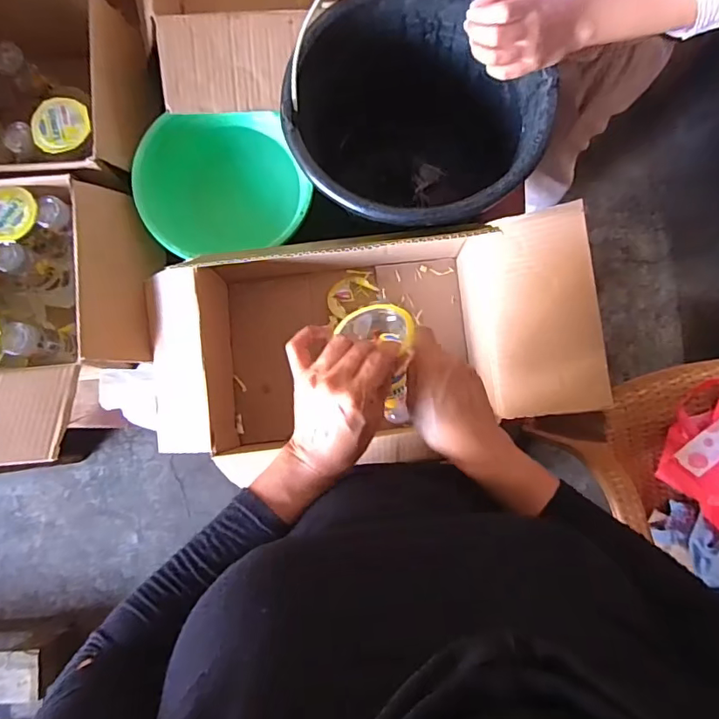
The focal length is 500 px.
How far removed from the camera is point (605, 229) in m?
1.40

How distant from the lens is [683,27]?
1.679ft

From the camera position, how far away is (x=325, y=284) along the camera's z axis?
711 millimetres

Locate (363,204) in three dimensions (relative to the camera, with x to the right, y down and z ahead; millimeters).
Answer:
(4, -157, 513)

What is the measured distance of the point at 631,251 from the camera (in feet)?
4.61

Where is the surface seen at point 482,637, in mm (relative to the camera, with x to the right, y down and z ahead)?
(49, 111, 202)

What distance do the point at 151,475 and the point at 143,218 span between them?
2.977 ft

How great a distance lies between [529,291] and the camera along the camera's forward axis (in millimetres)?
565

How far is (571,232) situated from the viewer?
0.54 meters

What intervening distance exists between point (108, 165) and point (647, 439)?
109.9 cm

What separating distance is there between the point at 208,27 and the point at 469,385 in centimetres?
54.9

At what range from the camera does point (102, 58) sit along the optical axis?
647 mm

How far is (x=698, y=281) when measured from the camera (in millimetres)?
1500

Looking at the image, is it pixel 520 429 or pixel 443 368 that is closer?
pixel 443 368

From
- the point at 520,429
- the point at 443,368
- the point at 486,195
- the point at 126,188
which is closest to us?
the point at 443,368

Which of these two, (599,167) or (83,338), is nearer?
(83,338)

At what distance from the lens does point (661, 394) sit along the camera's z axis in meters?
1.06

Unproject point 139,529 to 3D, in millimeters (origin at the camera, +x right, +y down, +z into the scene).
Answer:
(-592, 456, 1357)

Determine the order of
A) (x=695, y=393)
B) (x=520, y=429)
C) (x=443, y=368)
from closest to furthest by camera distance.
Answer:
(x=443, y=368)
(x=695, y=393)
(x=520, y=429)

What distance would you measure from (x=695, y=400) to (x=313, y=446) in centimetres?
95.9

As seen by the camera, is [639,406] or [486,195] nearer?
[486,195]

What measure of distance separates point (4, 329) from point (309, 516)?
0.46m

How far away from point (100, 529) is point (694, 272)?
1843mm
